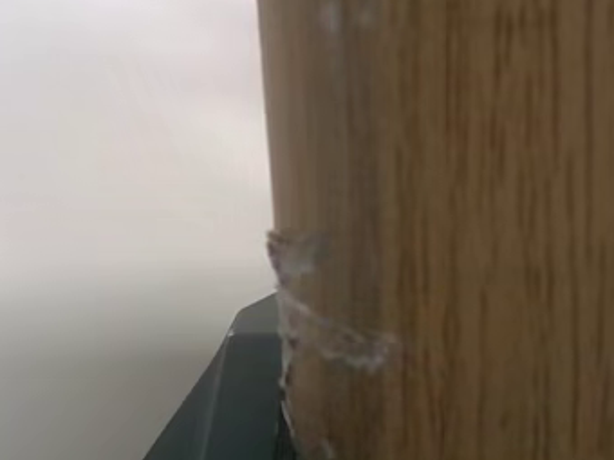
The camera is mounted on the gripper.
Q1. Tell me if the point at <376, 423> is beyond 8 cm from the camera. Yes or no?
A1. No.

Q2. What is the distance between the camera and the point at <228, 365> (centimeters)? No need to be exact.
A2. 7

Q3. Depth reading at the point at <522, 381> (centimeters)? No need to be exact.
A3. 6

Q4. quick q: the point at <558, 338> under 3 cm from the cam? Yes or no?
A4. No.

Q5. How far is the point at <383, 372> from me, looking through this camera (centimeters)? No need to be exact.
A5. 6

Q6. How far does the camera sit from the point at <230, 345> (centimeters)? No need to be exact.
A6. 8

Q7. Less than 10 cm between the lens and the point at <329, 397>? Yes or no?
A7. Yes.

